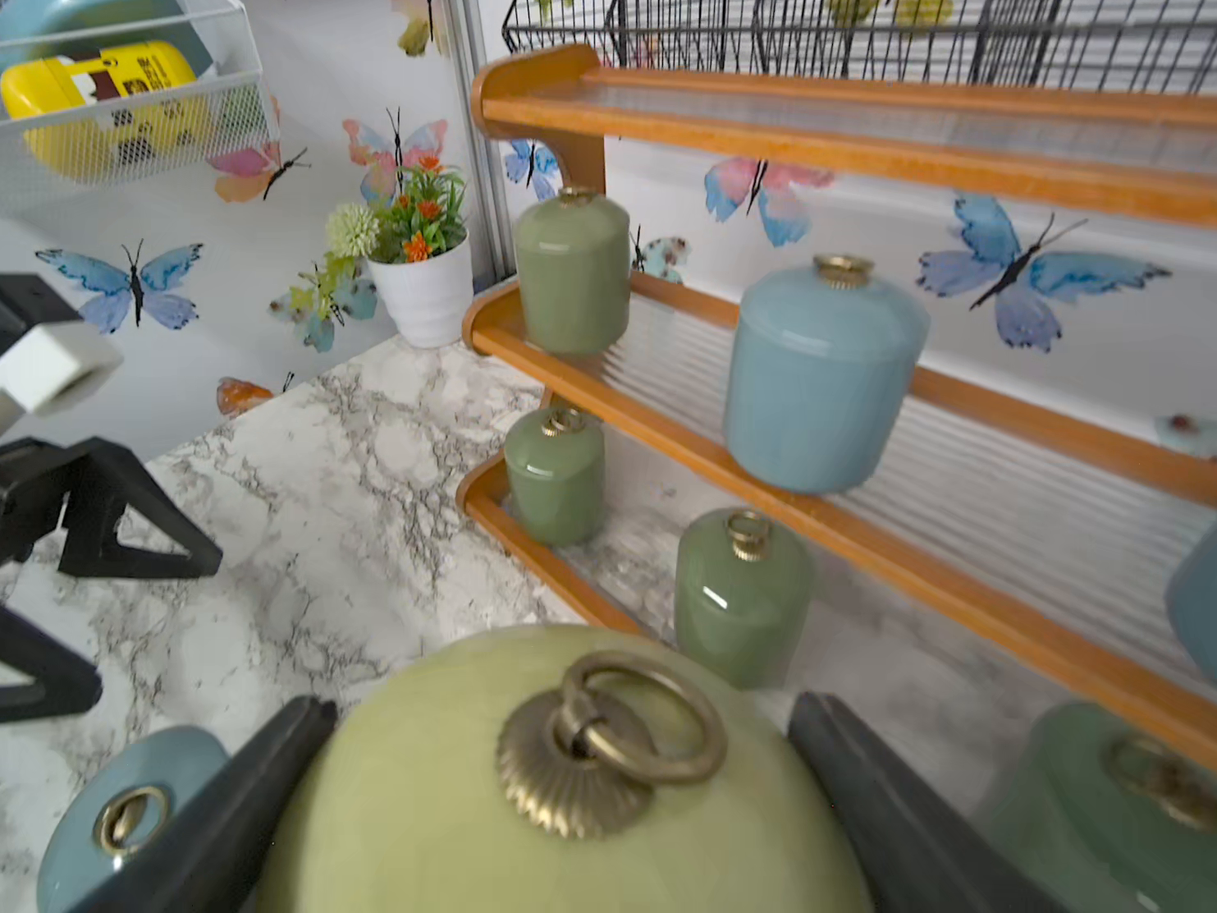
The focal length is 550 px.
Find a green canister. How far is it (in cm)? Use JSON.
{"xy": [574, 245], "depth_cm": 32.1}
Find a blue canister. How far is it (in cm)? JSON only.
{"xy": [832, 331], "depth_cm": 21.3}
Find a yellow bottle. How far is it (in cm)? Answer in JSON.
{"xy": [82, 149], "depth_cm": 39.9}
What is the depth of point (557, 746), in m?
0.071
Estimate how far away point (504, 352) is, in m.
0.375
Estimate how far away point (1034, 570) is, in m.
0.221
